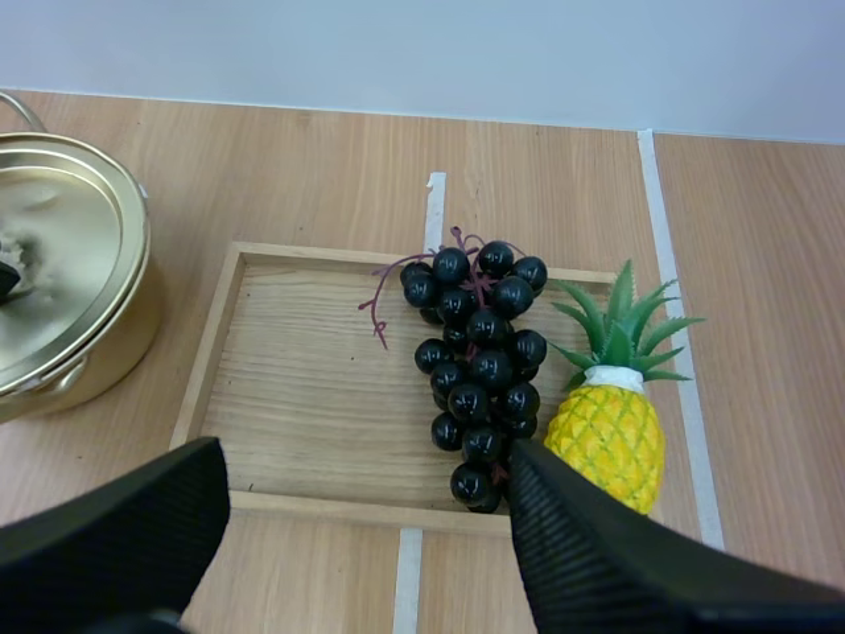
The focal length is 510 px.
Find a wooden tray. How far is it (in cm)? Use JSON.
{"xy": [321, 415], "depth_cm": 29.7}
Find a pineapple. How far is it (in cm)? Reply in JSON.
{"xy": [605, 432], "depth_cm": 23.7}
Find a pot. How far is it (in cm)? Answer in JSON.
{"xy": [81, 303], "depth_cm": 25.4}
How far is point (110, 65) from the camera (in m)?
0.39
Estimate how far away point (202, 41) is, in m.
0.37
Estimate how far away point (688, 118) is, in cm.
39.8
